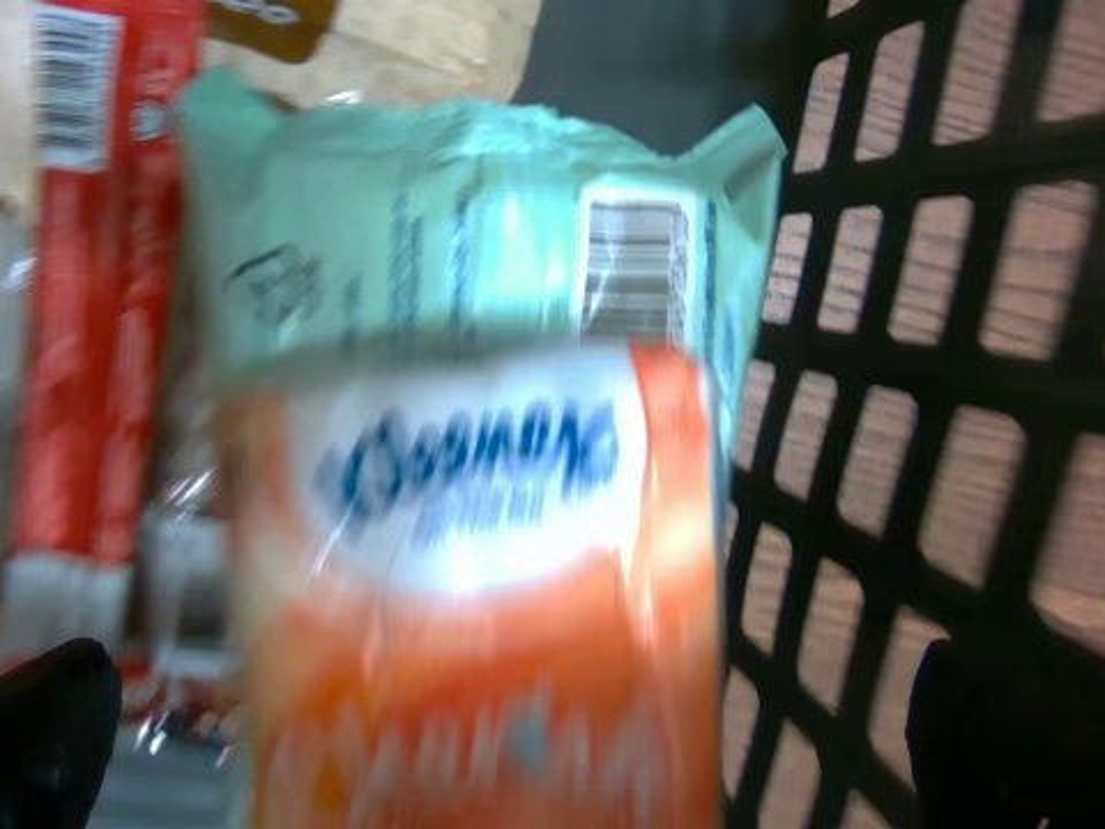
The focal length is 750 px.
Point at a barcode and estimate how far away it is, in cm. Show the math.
Location: (65, 88)
Endpoints: (37, 85), (110, 93)
Apparent size = √((110 - 37)² + (93 - 85)²) = 73 px
True size ≈ 1.6 cm
Depth = focal length × true size / apparent size = 750 × 1.6 / 73 = 16.4 cm
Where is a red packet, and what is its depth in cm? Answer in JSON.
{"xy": [116, 54], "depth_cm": 15.4}
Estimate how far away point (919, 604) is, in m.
0.126
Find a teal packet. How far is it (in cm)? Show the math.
Location: (463, 222)
Endpoints: (192, 215), (763, 284)
Apparent size = √((763 - 192)² + (284 - 215)²) = 575 px
True size ≈ 7.6 cm
Depth = focal length × true size / apparent size = 750 × 7.6 / 575 = 9.9 cm
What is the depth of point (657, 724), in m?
0.082
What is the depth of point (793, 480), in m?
0.165
